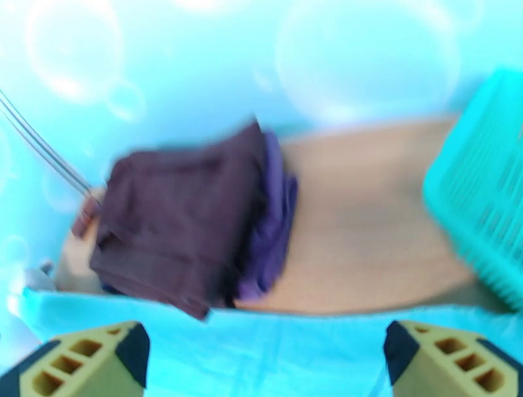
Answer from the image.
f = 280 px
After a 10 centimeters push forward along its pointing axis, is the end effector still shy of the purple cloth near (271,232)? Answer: yes
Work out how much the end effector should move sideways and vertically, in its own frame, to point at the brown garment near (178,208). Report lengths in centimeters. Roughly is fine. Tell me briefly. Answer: You'd move 11 centimeters to the left and 6 centimeters down.
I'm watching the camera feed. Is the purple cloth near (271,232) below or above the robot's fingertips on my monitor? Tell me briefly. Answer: The purple cloth near (271,232) appears above the robot's fingertips in the photo.
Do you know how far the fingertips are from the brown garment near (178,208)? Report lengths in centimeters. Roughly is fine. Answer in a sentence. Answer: The brown garment near (178,208) lies roughly 24 centimeters from the fingertips.
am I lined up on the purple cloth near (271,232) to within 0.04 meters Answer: no
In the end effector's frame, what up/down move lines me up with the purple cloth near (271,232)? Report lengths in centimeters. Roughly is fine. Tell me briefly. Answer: It's 8 centimeters down.
